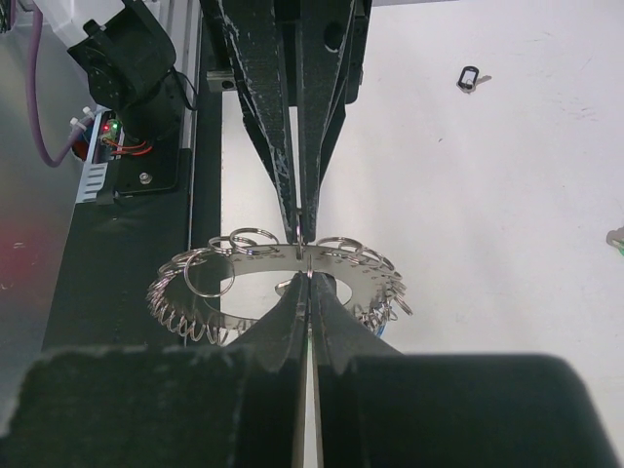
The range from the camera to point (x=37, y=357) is 35cm.
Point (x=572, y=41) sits 55cm from the camera.
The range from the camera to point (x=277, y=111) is 15cm.
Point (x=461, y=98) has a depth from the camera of 50cm.
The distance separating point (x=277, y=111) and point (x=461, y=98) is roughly 44cm.
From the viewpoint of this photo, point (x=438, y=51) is 55cm away.
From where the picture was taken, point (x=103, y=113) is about 50cm away.
